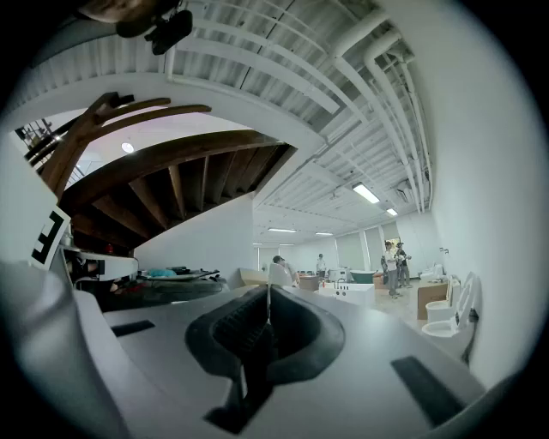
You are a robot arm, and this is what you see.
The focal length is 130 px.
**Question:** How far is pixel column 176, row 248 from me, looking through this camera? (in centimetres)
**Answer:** 149.6 cm

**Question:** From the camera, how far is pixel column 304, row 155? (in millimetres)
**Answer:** 1414 mm

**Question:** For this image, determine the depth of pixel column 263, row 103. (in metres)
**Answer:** 0.832 m

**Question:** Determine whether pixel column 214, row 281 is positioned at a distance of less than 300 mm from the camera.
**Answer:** No

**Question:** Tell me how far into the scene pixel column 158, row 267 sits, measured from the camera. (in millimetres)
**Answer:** 1301 mm

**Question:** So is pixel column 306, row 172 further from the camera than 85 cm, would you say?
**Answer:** Yes

